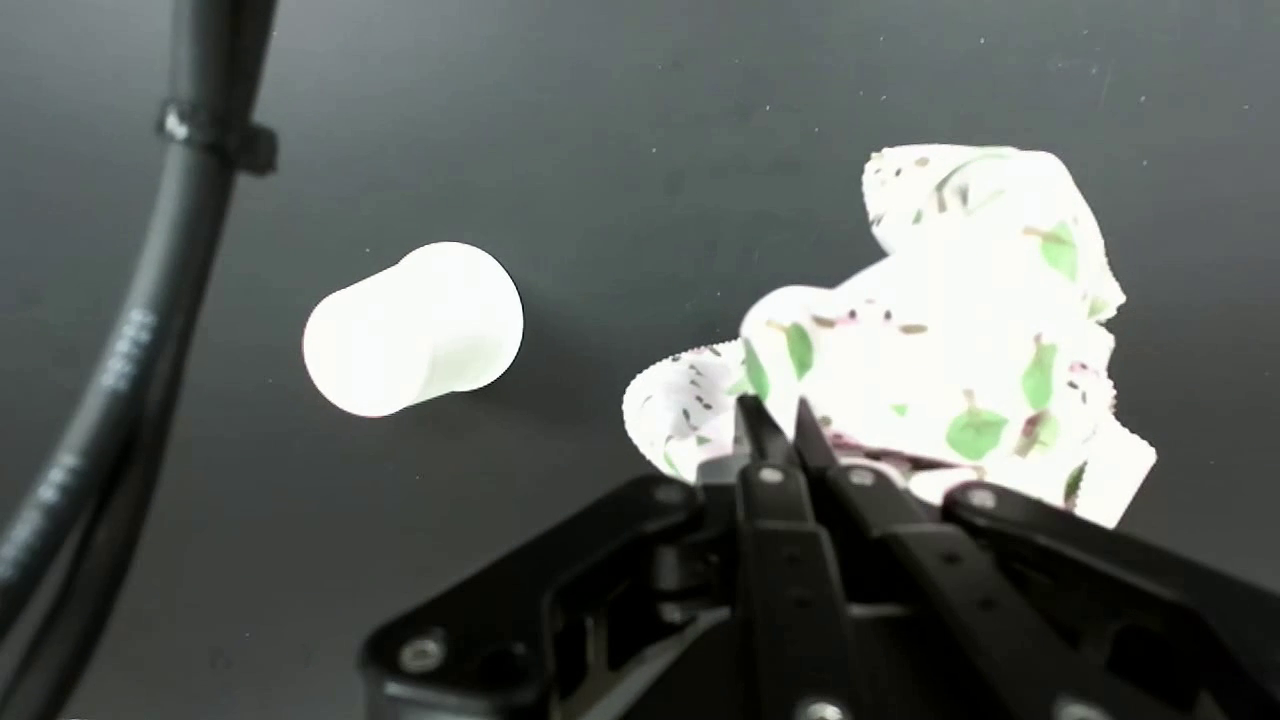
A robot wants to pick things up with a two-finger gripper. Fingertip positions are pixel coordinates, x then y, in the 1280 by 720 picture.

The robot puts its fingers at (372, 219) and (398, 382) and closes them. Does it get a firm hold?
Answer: No

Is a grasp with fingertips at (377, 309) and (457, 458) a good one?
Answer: No

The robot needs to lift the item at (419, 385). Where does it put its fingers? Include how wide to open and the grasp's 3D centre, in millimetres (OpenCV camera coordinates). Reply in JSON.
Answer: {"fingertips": [[354, 263], [434, 416]], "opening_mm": 84, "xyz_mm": [-122, -11, 361]}

